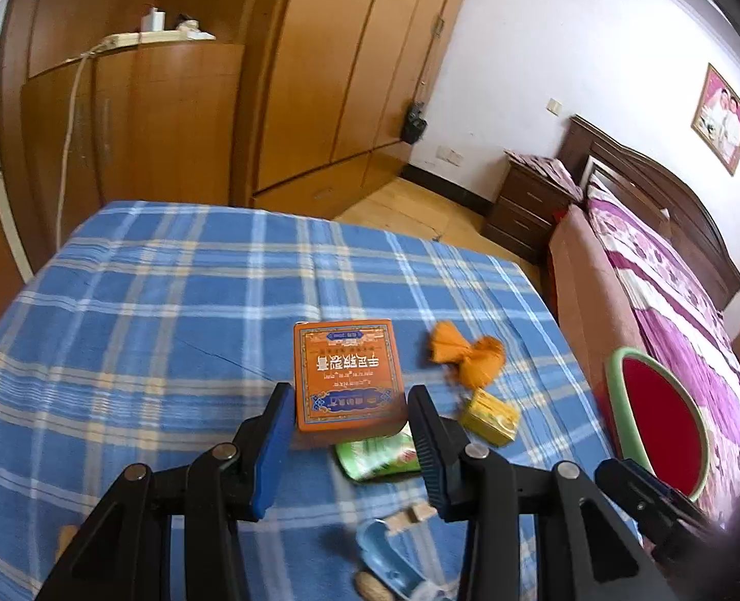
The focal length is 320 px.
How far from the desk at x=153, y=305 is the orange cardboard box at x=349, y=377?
0.180 meters
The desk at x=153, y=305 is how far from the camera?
0.203 meters
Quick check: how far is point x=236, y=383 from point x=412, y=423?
0.127 meters
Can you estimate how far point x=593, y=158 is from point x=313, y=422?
2.189 meters
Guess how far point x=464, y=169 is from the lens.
1.970 meters
